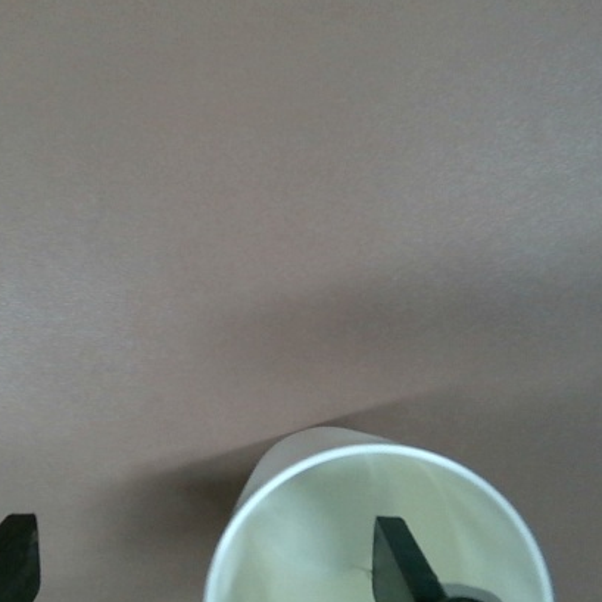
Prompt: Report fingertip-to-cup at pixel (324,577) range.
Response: 59 mm

